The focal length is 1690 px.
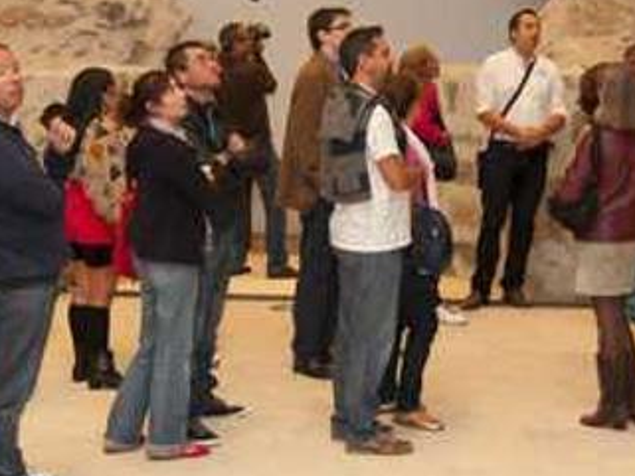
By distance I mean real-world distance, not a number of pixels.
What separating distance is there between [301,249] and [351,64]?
1.43 meters

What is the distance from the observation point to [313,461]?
6.22 meters

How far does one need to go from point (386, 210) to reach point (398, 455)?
926 millimetres

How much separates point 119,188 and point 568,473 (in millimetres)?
2196

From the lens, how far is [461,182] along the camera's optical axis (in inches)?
391

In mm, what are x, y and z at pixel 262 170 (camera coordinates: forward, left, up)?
(6805, 223, 271)

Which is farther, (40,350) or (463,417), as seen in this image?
(463,417)

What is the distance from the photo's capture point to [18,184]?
17.3 ft

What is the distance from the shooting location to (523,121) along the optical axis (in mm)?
8909

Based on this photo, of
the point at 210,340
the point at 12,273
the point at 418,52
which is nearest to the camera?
the point at 12,273

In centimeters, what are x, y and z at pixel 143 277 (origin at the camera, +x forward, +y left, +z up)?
(601, 62, -14)

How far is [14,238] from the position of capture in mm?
5307

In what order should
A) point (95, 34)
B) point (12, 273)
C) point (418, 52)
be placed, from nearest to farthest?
point (12, 273) < point (418, 52) < point (95, 34)

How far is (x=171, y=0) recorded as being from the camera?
10.3 meters

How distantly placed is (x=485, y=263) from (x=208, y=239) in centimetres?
305

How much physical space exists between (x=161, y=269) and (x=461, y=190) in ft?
13.9

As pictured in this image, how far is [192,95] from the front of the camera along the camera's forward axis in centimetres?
646

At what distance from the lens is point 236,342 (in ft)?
27.2

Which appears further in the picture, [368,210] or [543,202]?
[543,202]

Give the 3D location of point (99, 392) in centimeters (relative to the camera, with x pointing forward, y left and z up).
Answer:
(723, 92, -65)

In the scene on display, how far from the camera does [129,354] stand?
792cm

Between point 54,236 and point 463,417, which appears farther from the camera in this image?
point 463,417

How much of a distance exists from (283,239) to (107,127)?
313cm
